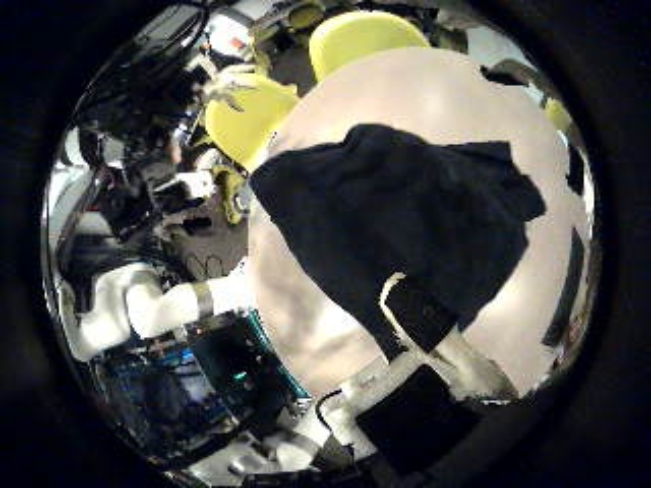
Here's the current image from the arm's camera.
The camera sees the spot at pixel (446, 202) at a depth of 14 centimetres.
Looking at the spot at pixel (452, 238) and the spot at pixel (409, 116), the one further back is the spot at pixel (409, 116).
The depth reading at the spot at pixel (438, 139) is 16 centimetres.
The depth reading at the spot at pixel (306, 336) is 26 centimetres.
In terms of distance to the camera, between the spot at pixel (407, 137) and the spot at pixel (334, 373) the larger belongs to the spot at pixel (334, 373).
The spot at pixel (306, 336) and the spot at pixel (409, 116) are 42 centimetres apart.
